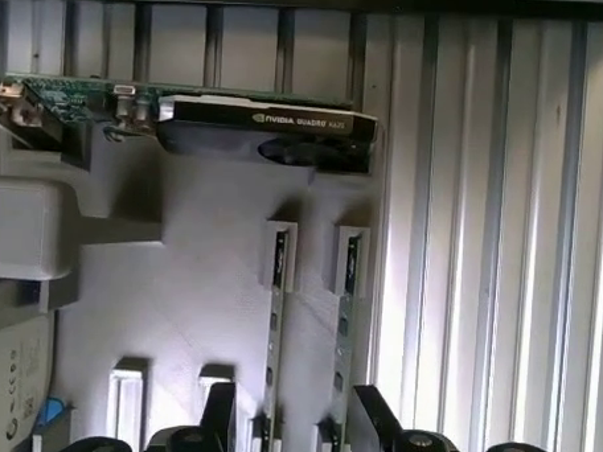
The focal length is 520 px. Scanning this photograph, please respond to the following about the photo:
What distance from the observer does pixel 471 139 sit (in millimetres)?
297

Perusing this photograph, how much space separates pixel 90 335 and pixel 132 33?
6.64 inches

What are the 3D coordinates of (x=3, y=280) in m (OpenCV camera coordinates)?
(-0.130, 0.024, 0.215)

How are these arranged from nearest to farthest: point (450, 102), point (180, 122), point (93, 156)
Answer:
point (180, 122) < point (93, 156) < point (450, 102)

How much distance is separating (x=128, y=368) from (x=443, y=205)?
7.61 inches

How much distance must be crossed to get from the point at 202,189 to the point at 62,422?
0.482ft

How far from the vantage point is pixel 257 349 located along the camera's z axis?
0.280 meters

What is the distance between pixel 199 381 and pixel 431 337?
0.132 metres

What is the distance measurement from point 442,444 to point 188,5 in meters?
0.258

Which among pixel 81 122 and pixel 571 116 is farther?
pixel 571 116

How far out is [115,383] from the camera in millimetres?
266

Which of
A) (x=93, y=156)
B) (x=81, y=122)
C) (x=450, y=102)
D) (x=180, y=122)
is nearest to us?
(x=180, y=122)

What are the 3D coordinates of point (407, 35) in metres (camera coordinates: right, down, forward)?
(0.057, -0.104, 0.294)

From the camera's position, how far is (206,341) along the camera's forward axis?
0.279m

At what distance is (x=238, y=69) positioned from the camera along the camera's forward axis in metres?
0.289

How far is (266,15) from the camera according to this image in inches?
11.39

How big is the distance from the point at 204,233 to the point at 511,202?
0.170 meters

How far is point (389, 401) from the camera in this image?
293mm

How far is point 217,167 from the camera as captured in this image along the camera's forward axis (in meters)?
0.280

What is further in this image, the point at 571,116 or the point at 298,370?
the point at 571,116

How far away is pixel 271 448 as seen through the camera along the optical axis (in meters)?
0.262

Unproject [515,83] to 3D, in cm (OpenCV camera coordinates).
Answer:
(11.6, -7.7, 29.8)
